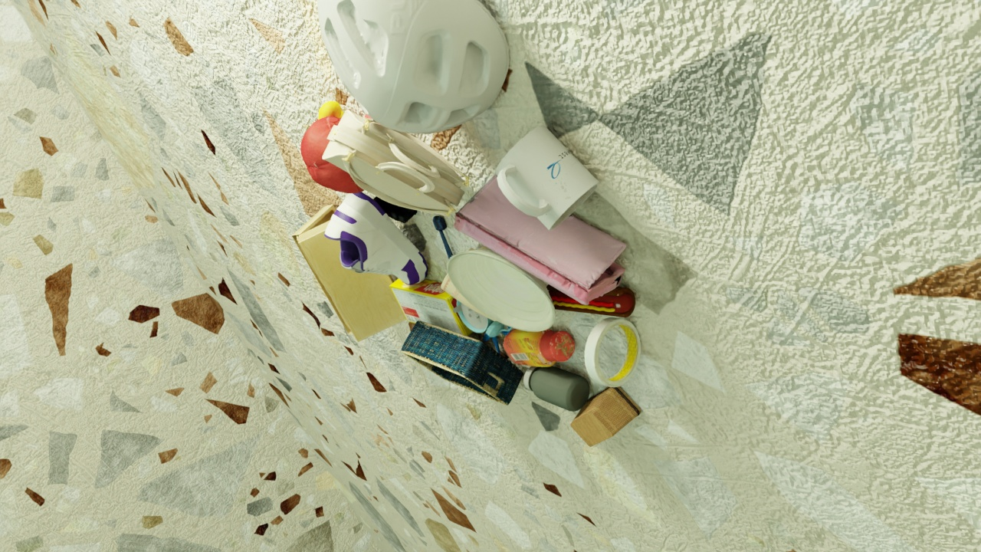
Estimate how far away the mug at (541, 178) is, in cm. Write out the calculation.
Opposite edges: (510, 148), (573, 211)
Physical span ~ 10.6 cm
Span in the image = sqrt((573 - 510)**2 + (211 - 148)**2) = 89 px
Focal length ~ 700 px
Depth = focal length * physical span / span in the image = 700 * 10.6 / 89 = 83.4 cm
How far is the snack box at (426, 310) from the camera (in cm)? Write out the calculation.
Opposite edges: (390, 285), (471, 333)
Physical span ~ 18.0 cm
Span in the image = sqrt((471 - 390)**2 + (333 - 285)**2) = 94 px
Depth = focal length * physical span / span in the image = 700 * 18.0 / 94 = 134.0 cm
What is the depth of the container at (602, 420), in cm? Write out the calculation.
Opposite edges: (579, 436), (628, 395)
Physical span ~ 10.2 cm
Span in the image = sqrt((628 - 579)**2 + (436 - 395)**2) = 64 px
Depth = focal length * physical span / span in the image = 700 * 10.2 / 64 = 111.6 cm
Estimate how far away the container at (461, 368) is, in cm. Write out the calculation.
Opposite edges: (407, 335), (520, 382)
Physical span ~ 22.5 cm
Span in the image = sqrt((520 - 407)**2 + (382 - 335)**2) = 122 px
Depth = focal length * physical span / span in the image = 700 * 22.5 / 122 = 129.1 cm
